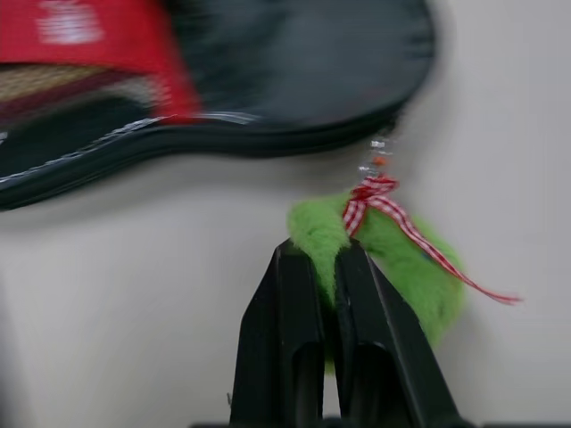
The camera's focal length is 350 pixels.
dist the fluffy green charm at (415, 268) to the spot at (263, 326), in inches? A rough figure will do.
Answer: 2
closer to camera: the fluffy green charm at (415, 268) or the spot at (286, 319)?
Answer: spot at (286, 319)
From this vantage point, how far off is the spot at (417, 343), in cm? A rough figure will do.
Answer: 6
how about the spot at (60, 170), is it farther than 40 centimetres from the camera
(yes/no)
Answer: No
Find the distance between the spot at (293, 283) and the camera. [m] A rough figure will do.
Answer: 0.07
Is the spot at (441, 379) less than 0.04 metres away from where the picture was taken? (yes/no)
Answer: No
